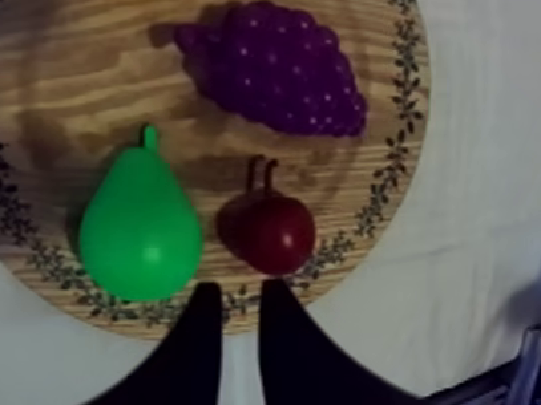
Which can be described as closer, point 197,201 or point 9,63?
point 9,63

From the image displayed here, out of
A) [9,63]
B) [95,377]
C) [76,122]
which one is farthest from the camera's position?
[95,377]

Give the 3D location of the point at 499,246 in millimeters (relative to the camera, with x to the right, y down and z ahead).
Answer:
(214, 40, 447)

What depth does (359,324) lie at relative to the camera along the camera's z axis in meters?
0.400

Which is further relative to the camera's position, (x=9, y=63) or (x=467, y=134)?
(x=467, y=134)

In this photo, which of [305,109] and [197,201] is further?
[197,201]

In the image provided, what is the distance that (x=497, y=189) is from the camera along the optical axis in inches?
17.06

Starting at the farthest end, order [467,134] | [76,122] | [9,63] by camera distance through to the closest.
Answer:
[467,134], [76,122], [9,63]

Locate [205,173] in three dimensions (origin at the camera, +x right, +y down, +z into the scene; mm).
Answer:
(-42, -19, 331)

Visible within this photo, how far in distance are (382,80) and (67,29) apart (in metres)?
0.218

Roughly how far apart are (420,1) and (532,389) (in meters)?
0.408

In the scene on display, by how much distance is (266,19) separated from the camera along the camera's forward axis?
0.280 metres

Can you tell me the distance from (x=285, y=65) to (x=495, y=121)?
0.231 meters

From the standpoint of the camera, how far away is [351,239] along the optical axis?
373mm

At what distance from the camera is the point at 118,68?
299 mm

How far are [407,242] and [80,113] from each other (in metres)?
0.264

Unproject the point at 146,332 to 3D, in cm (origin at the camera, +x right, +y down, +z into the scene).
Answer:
(-8.2, 8.8, 33.2)

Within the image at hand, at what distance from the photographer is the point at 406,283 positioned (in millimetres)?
410

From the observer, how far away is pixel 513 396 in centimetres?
48.8

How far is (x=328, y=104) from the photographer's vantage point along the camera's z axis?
1.006 feet

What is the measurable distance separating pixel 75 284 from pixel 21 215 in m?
0.056

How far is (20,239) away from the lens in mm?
290

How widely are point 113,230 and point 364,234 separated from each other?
187 millimetres
